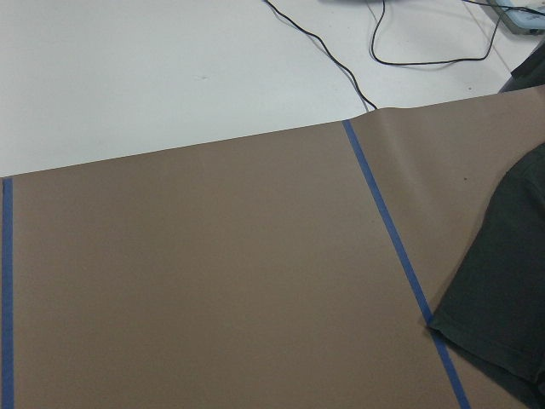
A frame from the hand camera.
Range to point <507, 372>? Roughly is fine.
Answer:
About 395 mm
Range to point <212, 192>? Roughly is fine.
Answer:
About 450 mm
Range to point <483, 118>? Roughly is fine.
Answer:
About 536 mm
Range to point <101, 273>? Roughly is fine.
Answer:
About 399 mm
